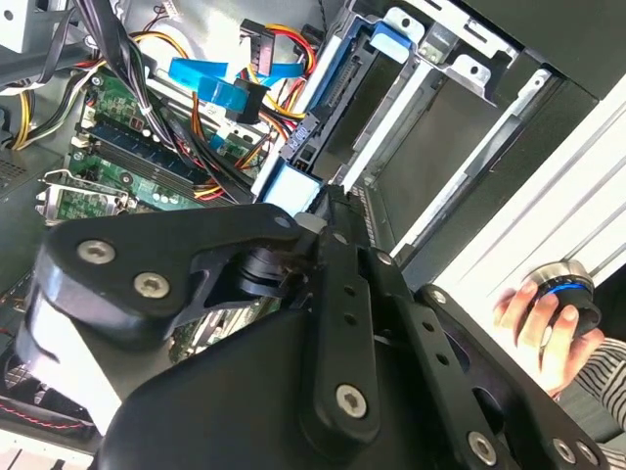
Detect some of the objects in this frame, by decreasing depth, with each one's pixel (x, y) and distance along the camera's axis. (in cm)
black cable bundle: [58, 116], 31.7 cm
yellow red wire: [22, 136], 31.2 cm
black cable bundle: [121, 54], 22.6 cm
blue plastic clip: [391, 43], 15.6 cm

